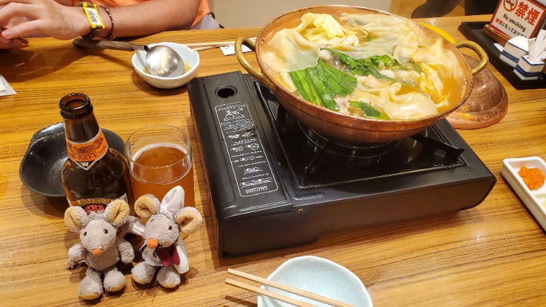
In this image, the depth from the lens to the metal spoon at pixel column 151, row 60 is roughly 83 cm.
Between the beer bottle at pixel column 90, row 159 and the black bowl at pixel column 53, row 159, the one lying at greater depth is the black bowl.
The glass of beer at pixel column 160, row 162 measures 8 cm across.
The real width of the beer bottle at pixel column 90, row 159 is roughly 6 cm.
